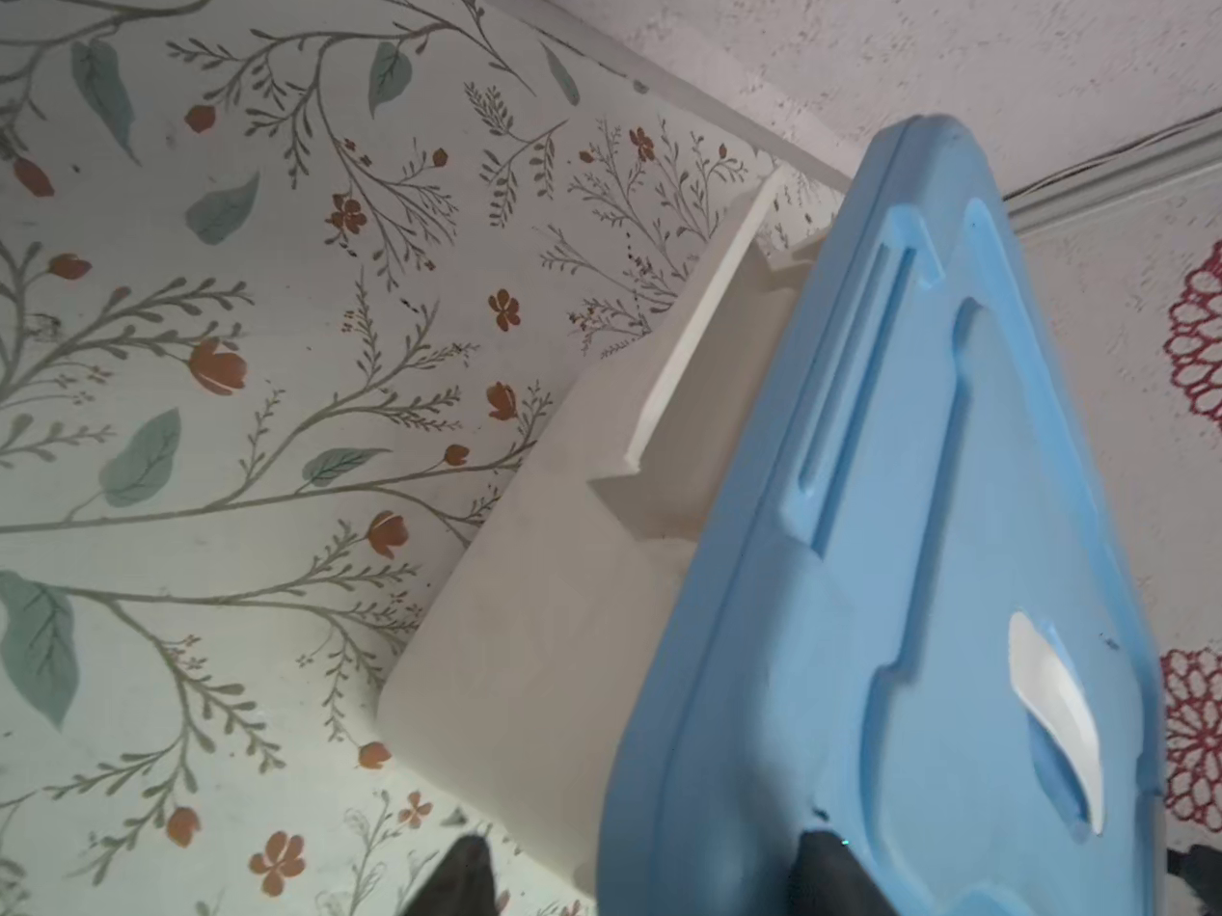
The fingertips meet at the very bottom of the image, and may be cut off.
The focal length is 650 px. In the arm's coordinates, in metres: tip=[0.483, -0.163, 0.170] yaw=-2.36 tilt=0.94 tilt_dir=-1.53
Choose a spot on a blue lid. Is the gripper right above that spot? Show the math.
Blue lid: at (905, 676)
Spot straight below the gripper: (648, 874)
Error right in the image: about 0.062 m
Error up in the image: about 0.023 m
Image right, in the arm's axes = (cos(yaw), sin(yaw)) = (cos(-2.36), sin(-2.36)) = (-0.710, -0.704)
Image up, in the arm's axes = (-sin(yaw), cos(yaw)) = (0.704, -0.710)
Move = error right * image right + error up * image up = 0.062 * (-0.710, -0.704) + 0.023 * (0.704, -0.710) = (-0.028, -0.060) m
Goal = tip + move = (0.483, -0.163) + (-0.028, -0.060) = (0.455, -0.223) m
Distance to move = sqrt((-0.028)^2 + (-0.060)^2) = 0.066 m
Lined up (within 0.02 m)? 0.066 >= 0.02, so no
